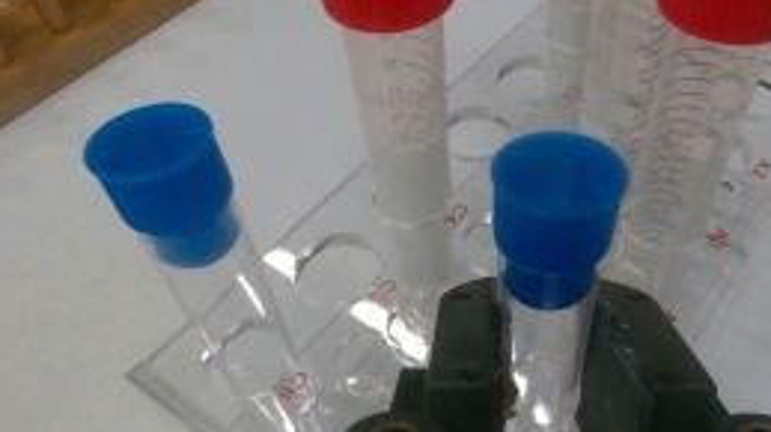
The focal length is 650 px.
Question: how far the blue-capped tube at (153,153) from the cap at (561,174)
Use centimeters.
Answer: Somewhere around 5.4 cm.

Question: Tell me how long the cap at (561,174) is, end to end. Use centimeters.
Answer: My estimate is 2.0 cm.

Question: Camera distance of the blue-capped tube at (153,153)? Use centimeters.
Answer: The depth is 8.3 cm.

Question: Estimate the distance from the camera to the cap at (561,174). Use centimeters.
Answer: Its depth is about 6.5 cm.

Question: Planning a pinch grasp on the cap at (561,174): how wide is it? Use centimeters.
Answer: 1.2 cm, roughly.

